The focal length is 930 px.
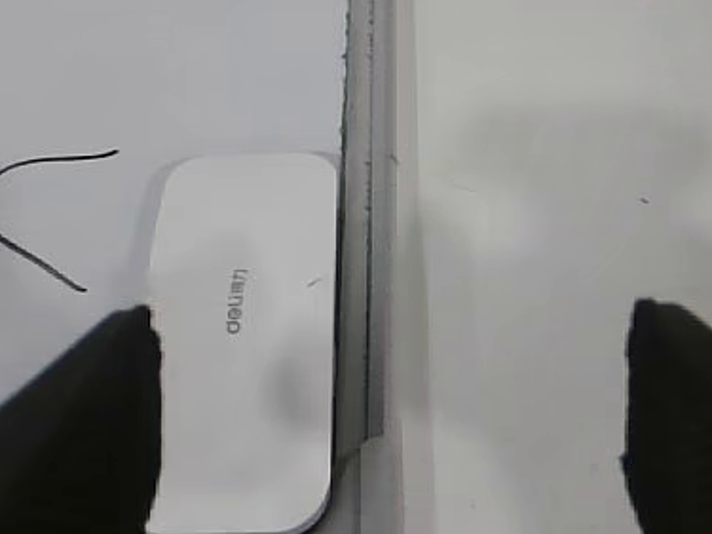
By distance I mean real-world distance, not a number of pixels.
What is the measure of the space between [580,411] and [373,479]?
75 millimetres

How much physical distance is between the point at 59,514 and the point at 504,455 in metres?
0.24

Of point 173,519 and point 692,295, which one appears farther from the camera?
point 692,295

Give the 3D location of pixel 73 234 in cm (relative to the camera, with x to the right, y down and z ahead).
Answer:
(-10.6, -1.3, 35.7)

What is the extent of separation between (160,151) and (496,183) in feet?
0.44

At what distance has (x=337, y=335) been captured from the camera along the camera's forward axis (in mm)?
324

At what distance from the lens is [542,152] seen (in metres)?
0.38

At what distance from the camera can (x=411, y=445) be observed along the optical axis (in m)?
0.32

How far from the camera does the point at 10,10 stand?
16.41 inches

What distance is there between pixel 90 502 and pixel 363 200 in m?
0.27

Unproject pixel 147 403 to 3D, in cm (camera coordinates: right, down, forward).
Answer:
(-2.5, 1.6, 11.7)

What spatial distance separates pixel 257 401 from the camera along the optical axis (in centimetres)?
28.9

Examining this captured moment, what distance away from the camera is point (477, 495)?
31.0 cm

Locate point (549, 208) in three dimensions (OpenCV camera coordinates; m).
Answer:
(0.076, -0.023, 0.362)

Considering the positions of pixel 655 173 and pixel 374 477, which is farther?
pixel 655 173

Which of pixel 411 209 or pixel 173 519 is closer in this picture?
pixel 173 519

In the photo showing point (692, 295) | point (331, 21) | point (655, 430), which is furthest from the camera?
point (331, 21)

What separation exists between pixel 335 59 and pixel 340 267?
0.10 metres

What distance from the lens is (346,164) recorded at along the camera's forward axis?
1.201 ft

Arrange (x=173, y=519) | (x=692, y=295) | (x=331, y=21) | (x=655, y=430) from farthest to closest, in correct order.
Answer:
(x=331, y=21) → (x=692, y=295) → (x=173, y=519) → (x=655, y=430)

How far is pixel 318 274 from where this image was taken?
12.12 inches

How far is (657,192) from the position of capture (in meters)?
0.36

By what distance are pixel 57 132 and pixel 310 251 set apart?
135 mm
